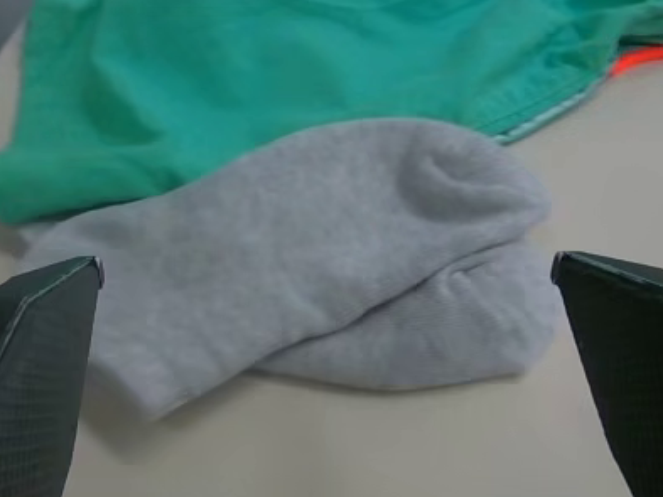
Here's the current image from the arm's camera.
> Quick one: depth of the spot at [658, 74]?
29.1 centimetres
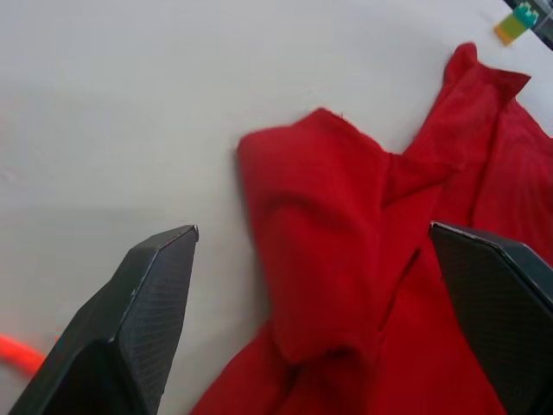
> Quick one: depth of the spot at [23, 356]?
9.7 centimetres
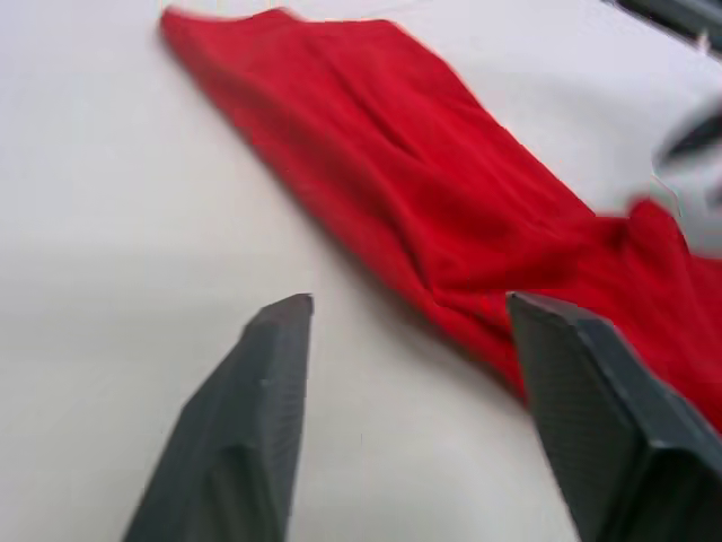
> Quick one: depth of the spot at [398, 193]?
17.2 centimetres
